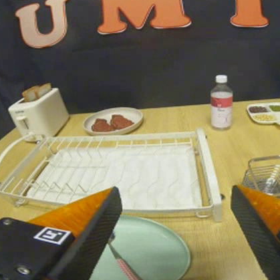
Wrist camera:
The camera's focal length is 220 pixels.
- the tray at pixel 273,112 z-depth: 58 centimetres
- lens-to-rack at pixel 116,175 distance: 47 centimetres
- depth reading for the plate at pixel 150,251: 29 centimetres
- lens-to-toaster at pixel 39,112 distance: 59 centimetres
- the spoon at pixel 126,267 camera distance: 26 centimetres
